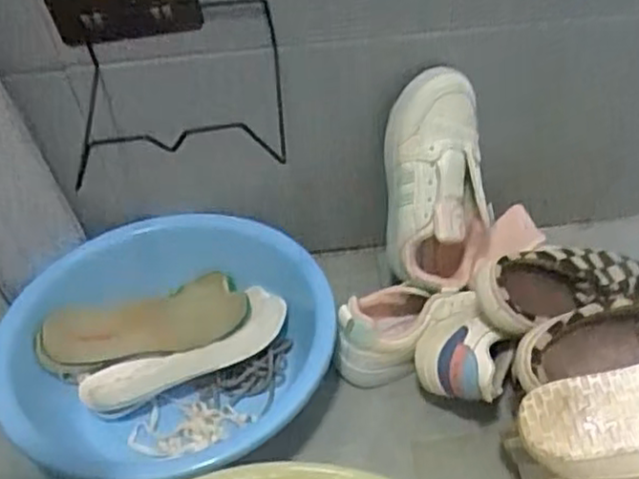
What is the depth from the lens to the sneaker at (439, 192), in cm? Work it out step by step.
Edges: (435, 66), (442, 290)
True span parallel to the image plane ≈ 24.1 cm
Span in the image = √((442 − 435)² + (290 − 66)²) = 224 px
Focal length ≈ 700 px
Distance = focal length × true span ÷ span in the image = 700 × 24.1 ÷ 224 = 75.3 cm
